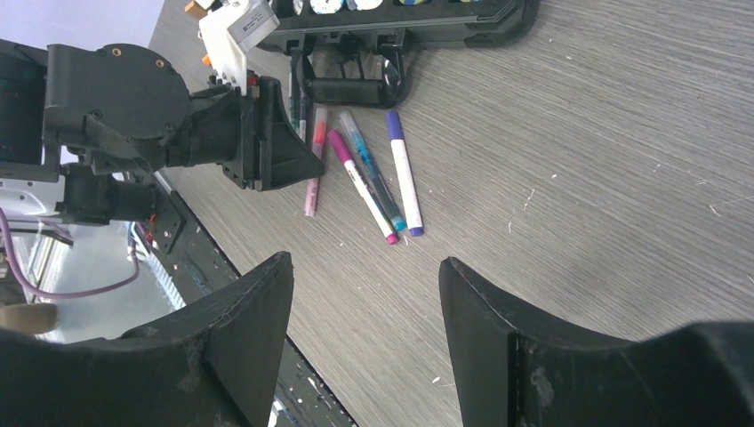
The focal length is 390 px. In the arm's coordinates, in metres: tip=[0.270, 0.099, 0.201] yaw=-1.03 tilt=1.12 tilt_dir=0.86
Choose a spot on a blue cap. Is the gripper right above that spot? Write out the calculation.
Blue cap: pixel (391, 116)
Spot straight below the gripper: (498, 271)
Offset right in the image ~ -0.090 m
Offset up in the image ~ 0.147 m
Image right, in the arm's axes = (cos(yaw), sin(yaw)) = (cos(-1.03), sin(-1.03)) = (0.515, -0.857)
Image up, in the arm's axes = (-sin(yaw), cos(yaw)) = (0.857, 0.515)
Move = offset right * image right + offset up * image up = -0.090 * (0.515, -0.857) + 0.147 * (0.857, 0.515) = (0.080, 0.153) m
New position = tip + move = (0.270, 0.099) + (0.080, 0.153) = (0.350, 0.252) m
Distance to move = sqrt(0.080**2 + 0.153**2) = 0.173 m
Lined up (within 0.02 m)? 0.173 >= 0.02, so no
